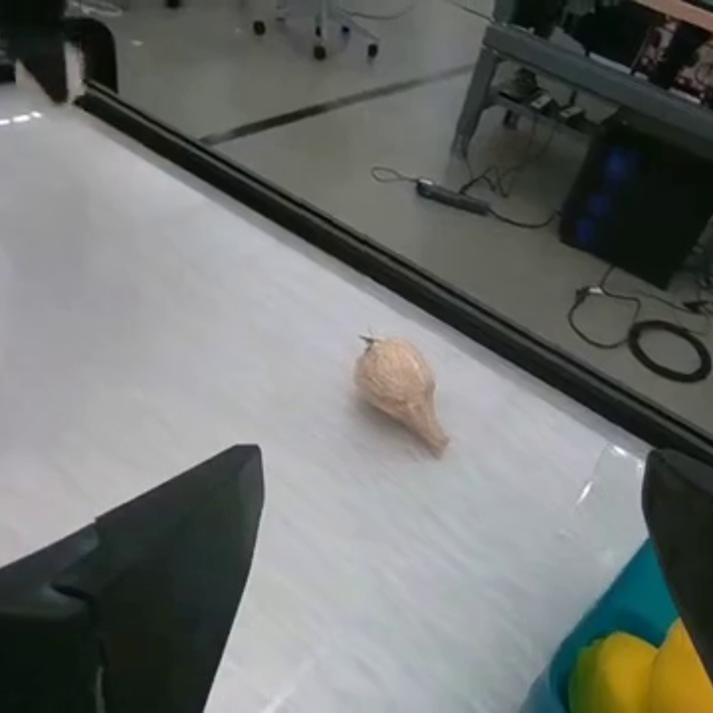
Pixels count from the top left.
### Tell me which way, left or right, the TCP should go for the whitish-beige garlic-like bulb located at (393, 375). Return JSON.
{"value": "left"}

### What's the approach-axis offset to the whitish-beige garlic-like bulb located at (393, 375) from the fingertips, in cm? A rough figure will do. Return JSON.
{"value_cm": 23}

